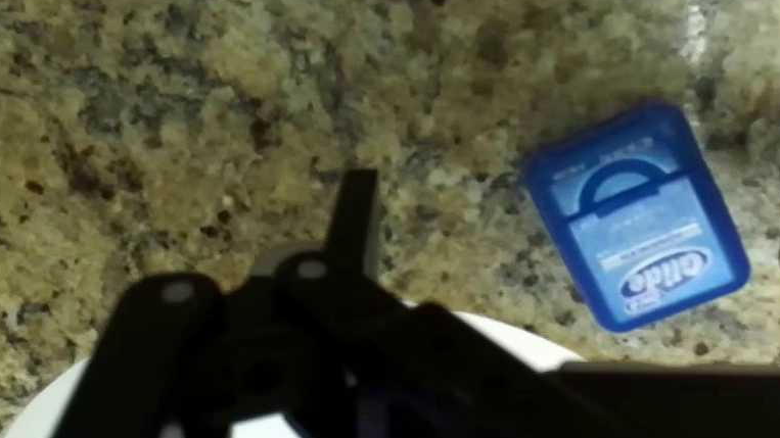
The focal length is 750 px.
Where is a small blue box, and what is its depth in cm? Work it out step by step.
Pixel: (640, 223)
Edge pixels: (592, 125), (679, 312)
Span in the image = sqrt((679 - 592)^2 + (312 - 125)^2) = 206 px
Actual span ≈ 5.1 cm
Depth = focal length * actual span / span in the image = 750 * 5.1 / 206 = 18.6 cm
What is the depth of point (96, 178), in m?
0.208
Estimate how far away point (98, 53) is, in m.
0.197
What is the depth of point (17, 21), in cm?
19.8
